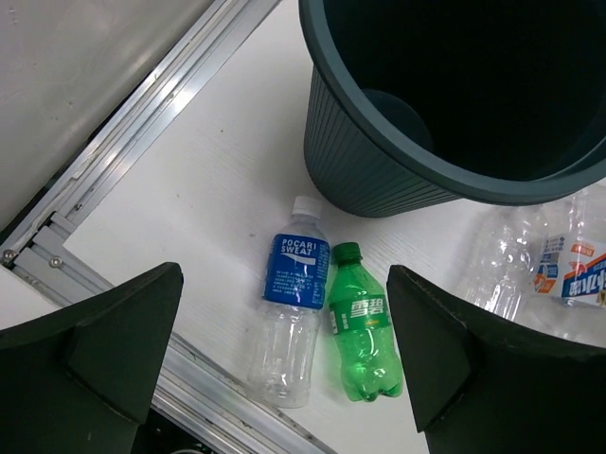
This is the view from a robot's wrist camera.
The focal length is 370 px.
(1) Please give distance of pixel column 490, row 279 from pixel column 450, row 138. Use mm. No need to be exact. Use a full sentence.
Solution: Going straight from pixel column 490, row 279 to pixel column 450, row 138 covers 176 millimetres.
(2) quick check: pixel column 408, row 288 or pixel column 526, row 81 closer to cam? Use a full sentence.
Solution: For pixel column 408, row 288 versus pixel column 526, row 81, closer to the camera is pixel column 408, row 288.
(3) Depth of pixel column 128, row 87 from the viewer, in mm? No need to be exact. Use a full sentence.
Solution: The camera is separated from pixel column 128, row 87 by 448 millimetres.
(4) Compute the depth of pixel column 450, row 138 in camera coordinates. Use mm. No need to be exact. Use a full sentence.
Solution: From the viewpoint of this photo, pixel column 450, row 138 is 423 millimetres away.
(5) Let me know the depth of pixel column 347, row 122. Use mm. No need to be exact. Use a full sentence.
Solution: From where the picture was taken, pixel column 347, row 122 is about 236 millimetres away.
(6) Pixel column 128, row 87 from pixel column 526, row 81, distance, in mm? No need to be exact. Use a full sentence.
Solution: The distance separating pixel column 128, row 87 and pixel column 526, row 81 is roughly 424 millimetres.
